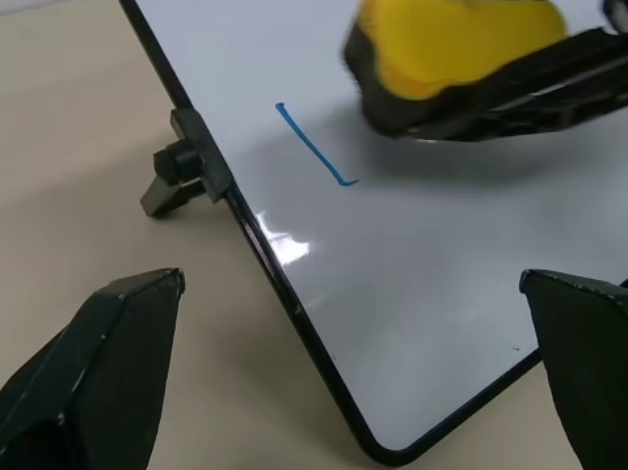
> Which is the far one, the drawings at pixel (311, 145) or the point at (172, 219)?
point at (172, 219)
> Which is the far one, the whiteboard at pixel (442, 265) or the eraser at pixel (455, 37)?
whiteboard
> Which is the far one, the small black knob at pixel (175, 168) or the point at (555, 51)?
small black knob at pixel (175, 168)
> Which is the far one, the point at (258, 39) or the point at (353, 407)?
point at (258, 39)
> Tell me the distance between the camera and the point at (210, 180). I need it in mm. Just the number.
172
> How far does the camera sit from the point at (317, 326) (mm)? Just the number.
169
